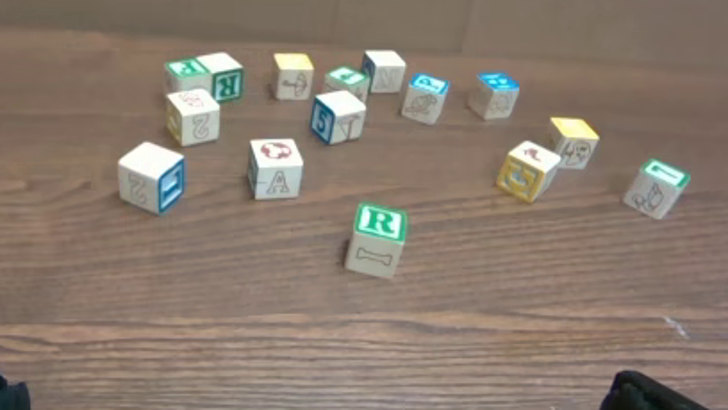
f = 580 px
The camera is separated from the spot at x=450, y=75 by 61.1cm.
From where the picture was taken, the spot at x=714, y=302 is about 39.6cm away.
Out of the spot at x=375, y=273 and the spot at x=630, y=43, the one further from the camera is the spot at x=630, y=43.
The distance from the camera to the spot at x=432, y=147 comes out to 48.7cm.
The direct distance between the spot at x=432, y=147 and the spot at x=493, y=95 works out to 8.9cm.
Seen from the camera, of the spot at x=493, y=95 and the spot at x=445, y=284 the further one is the spot at x=493, y=95.
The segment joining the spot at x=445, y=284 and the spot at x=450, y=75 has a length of 31.4cm.
